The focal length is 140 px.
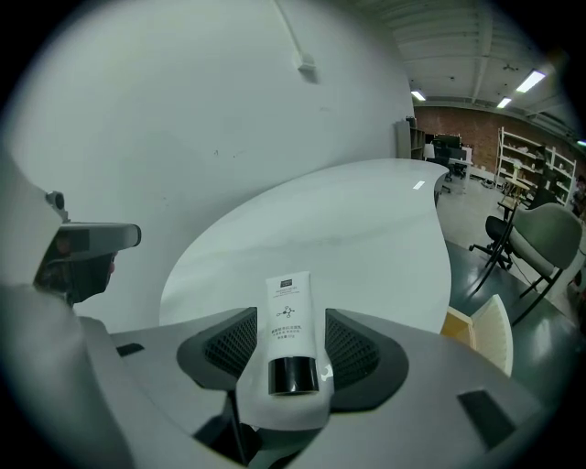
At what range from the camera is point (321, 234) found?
0.753 feet

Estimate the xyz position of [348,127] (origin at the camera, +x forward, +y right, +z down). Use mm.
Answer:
(677, 357, -703)

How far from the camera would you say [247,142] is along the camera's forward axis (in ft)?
1.543

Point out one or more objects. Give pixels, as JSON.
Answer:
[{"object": "drawer", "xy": [484, 330]}, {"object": "dark cap", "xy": [293, 376]}, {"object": "makeup tube", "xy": [287, 316]}]

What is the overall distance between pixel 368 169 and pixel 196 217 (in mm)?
737

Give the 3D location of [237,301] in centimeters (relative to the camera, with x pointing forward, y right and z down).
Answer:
(16.6, -6.8, 7.7)

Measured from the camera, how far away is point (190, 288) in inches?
8.23

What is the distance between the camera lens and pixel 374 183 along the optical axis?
36.5 centimetres

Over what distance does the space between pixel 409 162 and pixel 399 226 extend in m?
0.684

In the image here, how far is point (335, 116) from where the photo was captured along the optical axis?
1.989 ft

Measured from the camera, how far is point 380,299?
0.391ft

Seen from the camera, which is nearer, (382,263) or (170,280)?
(382,263)

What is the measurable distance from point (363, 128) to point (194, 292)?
3.977 feet

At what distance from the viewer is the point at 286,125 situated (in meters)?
0.514

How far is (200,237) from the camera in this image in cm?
36.7

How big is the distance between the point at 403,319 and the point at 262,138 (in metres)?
0.672

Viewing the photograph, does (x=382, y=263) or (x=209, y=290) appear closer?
(x=382, y=263)

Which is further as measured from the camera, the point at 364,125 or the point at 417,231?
the point at 364,125
